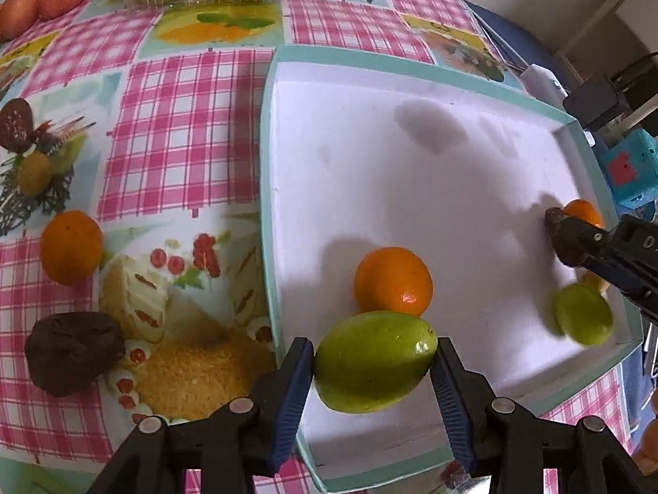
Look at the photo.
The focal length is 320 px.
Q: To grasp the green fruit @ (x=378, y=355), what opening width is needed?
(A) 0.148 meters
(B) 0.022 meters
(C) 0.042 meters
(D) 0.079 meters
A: C
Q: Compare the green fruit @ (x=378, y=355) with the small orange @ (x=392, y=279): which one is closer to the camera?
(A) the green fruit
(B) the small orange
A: A
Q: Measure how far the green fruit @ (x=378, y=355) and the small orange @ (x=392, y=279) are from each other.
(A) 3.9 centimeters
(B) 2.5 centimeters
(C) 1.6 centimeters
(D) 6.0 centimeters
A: A
